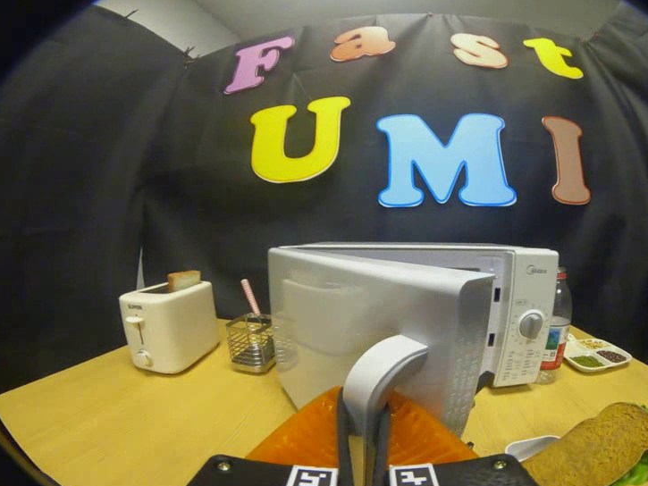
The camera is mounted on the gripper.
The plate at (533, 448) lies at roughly 17 cm from the camera.
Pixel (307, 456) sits 7 cm from the camera.
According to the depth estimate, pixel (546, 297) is 30 cm from the camera.
